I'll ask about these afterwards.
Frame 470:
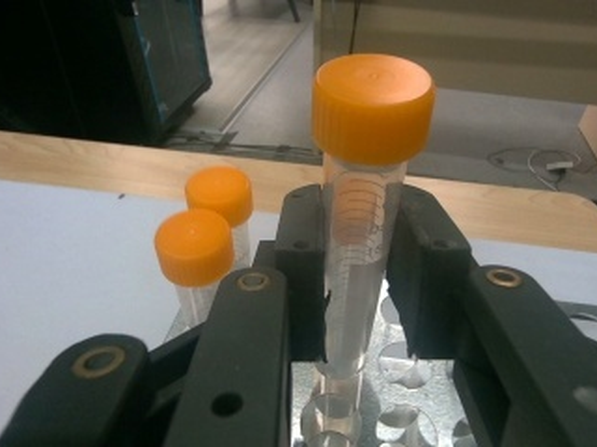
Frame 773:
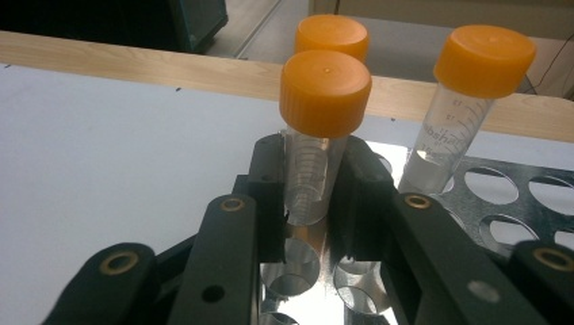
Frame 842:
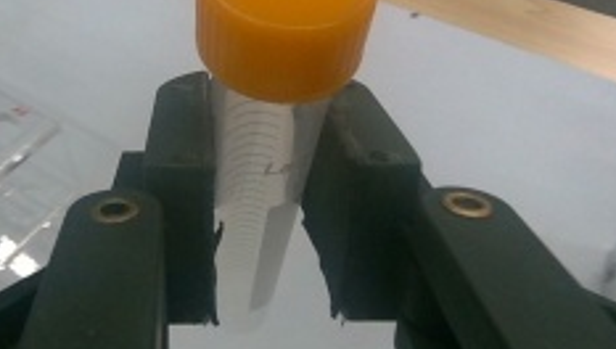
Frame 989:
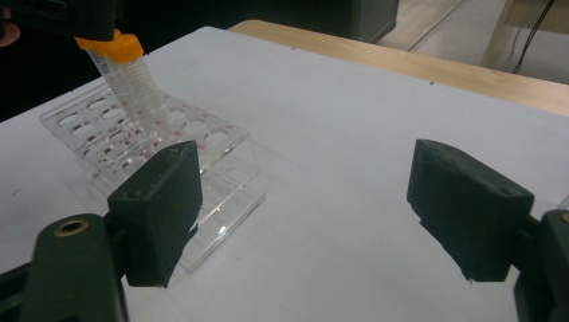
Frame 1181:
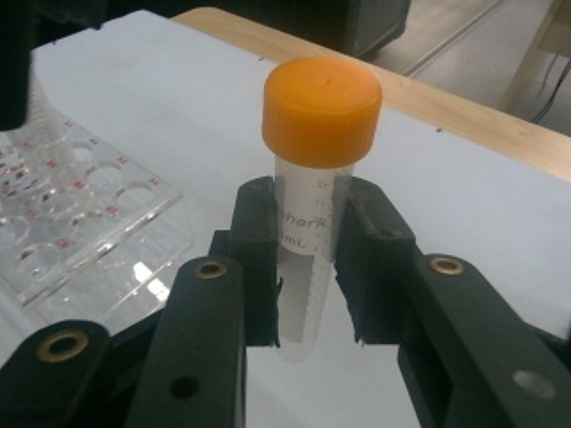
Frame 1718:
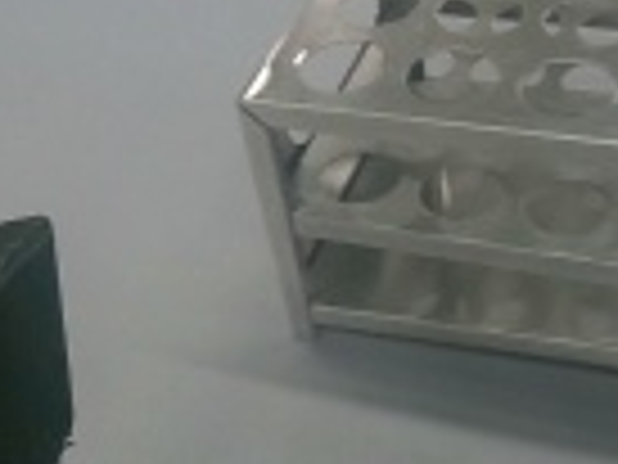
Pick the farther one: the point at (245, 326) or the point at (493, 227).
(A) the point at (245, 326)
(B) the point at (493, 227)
(A) the point at (245, 326)
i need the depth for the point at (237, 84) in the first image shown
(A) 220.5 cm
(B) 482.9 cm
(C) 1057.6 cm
(A) 220.5 cm
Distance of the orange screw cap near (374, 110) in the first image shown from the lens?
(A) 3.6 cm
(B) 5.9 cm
(B) 5.9 cm
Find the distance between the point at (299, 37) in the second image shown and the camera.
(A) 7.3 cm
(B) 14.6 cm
(A) 7.3 cm
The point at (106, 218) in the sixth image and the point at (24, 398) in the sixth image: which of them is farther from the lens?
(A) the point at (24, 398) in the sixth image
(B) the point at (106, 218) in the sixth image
(B) the point at (106, 218) in the sixth image
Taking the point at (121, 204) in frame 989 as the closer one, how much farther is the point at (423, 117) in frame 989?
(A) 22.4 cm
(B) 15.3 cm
(A) 22.4 cm
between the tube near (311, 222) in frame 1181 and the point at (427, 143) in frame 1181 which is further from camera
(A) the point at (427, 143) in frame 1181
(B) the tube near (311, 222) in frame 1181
(A) the point at (427, 143) in frame 1181
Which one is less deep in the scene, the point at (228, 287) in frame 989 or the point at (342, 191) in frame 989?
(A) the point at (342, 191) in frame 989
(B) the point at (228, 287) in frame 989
(B) the point at (228, 287) in frame 989
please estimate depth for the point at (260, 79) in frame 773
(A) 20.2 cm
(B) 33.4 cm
(B) 33.4 cm
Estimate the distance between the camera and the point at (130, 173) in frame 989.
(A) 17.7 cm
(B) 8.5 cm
(A) 17.7 cm
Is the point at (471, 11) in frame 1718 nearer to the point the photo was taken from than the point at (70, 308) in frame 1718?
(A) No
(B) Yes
(B) Yes
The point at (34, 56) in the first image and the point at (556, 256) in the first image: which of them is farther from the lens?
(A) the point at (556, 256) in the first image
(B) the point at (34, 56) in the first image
(B) the point at (34, 56) in the first image
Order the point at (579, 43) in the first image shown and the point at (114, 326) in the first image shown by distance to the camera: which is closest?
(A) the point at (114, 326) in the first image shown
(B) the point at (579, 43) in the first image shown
(A) the point at (114, 326) in the first image shown
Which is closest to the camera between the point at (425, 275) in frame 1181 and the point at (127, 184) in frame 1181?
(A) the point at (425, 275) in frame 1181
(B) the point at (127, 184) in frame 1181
(A) the point at (425, 275) in frame 1181
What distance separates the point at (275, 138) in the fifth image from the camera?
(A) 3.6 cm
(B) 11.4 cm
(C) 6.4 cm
(C) 6.4 cm
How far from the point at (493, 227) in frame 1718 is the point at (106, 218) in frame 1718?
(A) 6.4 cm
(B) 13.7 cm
(B) 13.7 cm
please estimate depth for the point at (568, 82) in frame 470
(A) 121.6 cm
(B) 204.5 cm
(A) 121.6 cm
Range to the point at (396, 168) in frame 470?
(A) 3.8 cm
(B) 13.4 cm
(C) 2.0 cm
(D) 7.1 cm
(D) 7.1 cm
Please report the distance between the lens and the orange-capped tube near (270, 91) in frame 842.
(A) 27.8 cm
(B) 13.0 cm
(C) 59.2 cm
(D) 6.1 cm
(D) 6.1 cm
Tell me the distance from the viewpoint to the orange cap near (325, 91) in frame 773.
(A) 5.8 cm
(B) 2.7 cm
(A) 5.8 cm
